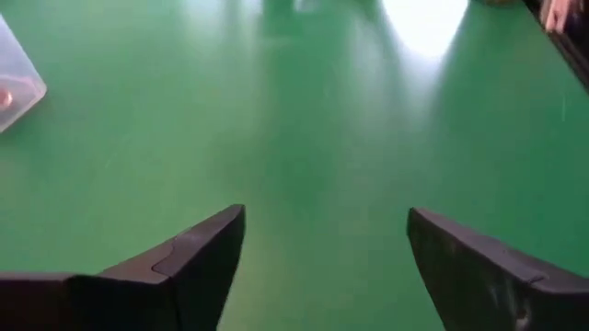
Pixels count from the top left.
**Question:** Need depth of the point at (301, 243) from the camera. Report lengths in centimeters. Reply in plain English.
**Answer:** 19.5 centimetres.

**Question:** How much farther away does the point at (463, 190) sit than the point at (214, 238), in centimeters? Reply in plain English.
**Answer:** The point at (463, 190) sits 14.1 centimetres further back.

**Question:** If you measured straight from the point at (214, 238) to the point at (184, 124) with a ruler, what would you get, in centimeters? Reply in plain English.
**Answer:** 19.7 centimetres

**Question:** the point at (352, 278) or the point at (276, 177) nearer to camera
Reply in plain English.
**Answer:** Looks like the point at (352, 278).

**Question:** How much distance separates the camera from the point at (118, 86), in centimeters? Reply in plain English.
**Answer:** It's roughly 28.0 centimetres from the lens.

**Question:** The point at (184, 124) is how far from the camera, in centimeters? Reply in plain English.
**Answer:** Somewhere near 25.4 centimetres.

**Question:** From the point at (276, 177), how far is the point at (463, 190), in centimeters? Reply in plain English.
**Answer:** It's about 14.0 centimetres.

